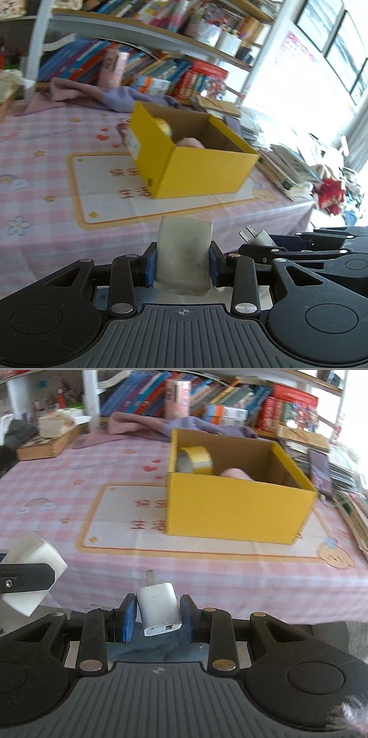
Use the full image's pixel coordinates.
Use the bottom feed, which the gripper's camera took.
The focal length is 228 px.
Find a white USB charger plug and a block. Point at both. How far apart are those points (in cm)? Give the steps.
White USB charger plug: at (158, 609), depth ≈ 12.7 cm
Block: at (29, 601), depth ≈ 13.6 cm
Gap in the image plane ≈ 8.9 cm
Depth gap = 13.6 − 12.7 = 0.9 cm
Straight-line distance = √(gap in the image plane² + depth gap²) = √(8.9² + 0.9²) = 8.9 cm
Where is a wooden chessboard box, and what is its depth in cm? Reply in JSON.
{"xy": [46, 445], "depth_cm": 58.2}
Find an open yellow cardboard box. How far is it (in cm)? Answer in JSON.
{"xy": [235, 513], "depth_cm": 33.0}
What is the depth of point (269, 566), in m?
0.33
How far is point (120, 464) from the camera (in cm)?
55.8
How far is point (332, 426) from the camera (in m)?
0.58
